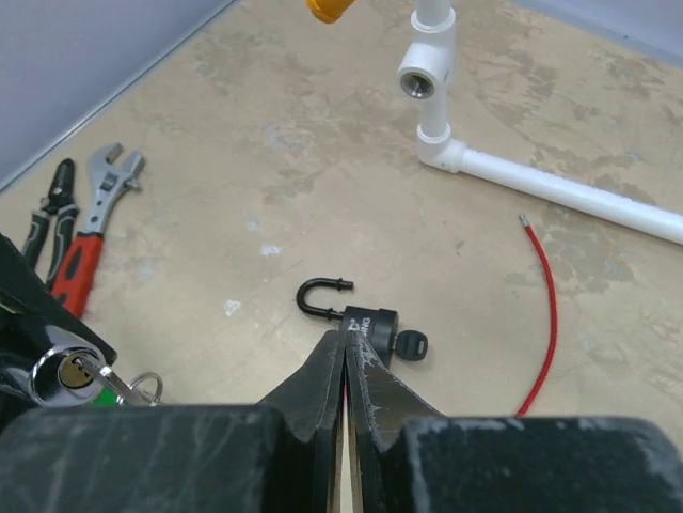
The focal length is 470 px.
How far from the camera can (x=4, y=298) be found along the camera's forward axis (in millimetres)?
165

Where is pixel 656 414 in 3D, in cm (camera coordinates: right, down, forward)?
(25.6, 12.8, 36.5)

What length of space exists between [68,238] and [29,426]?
56.1 centimetres

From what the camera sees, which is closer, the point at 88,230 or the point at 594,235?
the point at 594,235

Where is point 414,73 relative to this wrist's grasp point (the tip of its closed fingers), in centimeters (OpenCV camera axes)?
(5.5, -16.8, 20.6)

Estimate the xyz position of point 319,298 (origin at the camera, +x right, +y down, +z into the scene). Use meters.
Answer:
(-0.021, 0.041, 0.451)

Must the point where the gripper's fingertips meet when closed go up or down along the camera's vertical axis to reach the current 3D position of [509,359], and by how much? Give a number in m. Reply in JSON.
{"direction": "down", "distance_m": 0.062}

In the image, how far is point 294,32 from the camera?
2.050 ft

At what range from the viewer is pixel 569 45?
551 mm

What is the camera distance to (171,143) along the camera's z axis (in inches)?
22.35

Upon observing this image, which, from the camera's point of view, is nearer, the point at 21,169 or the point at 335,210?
the point at 335,210

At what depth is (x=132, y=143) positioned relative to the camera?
1.891 feet

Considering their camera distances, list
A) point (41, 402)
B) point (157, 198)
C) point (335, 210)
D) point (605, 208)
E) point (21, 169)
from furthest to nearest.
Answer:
1. point (21, 169)
2. point (157, 198)
3. point (335, 210)
4. point (605, 208)
5. point (41, 402)

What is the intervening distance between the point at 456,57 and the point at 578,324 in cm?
35.1

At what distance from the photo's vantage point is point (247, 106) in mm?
578

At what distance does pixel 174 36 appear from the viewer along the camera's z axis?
696mm

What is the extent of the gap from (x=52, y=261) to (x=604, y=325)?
55.7 centimetres

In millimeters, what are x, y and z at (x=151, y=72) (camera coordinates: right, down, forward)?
(-266, -258, 654)

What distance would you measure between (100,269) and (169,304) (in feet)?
0.314

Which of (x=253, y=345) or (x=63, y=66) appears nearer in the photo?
(x=253, y=345)

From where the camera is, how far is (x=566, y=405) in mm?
378

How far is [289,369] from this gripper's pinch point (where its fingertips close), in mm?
292

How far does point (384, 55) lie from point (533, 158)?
232 millimetres

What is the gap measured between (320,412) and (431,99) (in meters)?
0.338

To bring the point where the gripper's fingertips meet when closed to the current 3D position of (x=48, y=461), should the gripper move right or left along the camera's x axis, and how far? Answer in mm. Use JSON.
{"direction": "left", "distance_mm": 21}

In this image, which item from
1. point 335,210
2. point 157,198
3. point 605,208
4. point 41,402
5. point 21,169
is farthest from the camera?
point 21,169

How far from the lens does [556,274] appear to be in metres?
0.428
